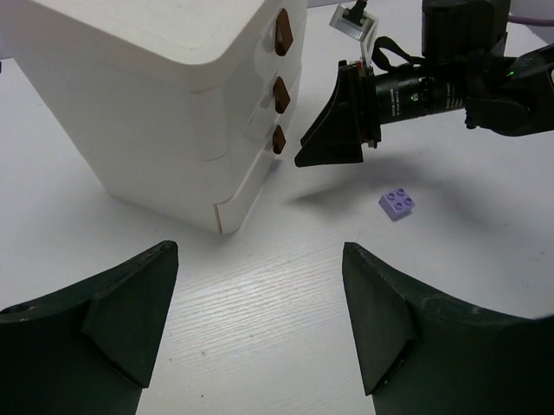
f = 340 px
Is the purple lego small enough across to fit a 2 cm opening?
No.
